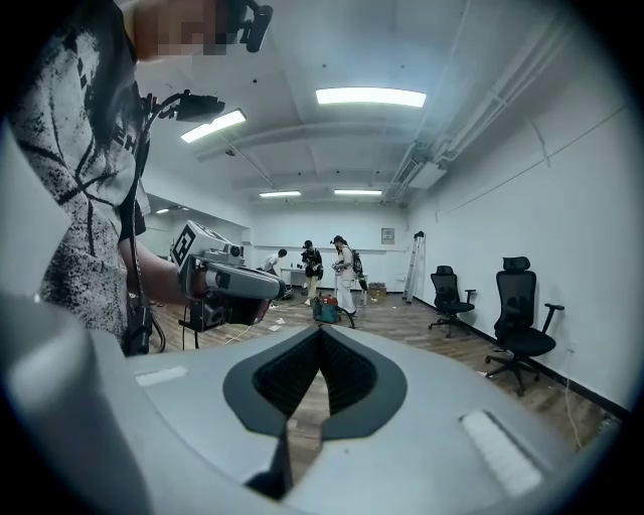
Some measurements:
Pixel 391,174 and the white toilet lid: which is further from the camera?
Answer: can't see any white toilet lid
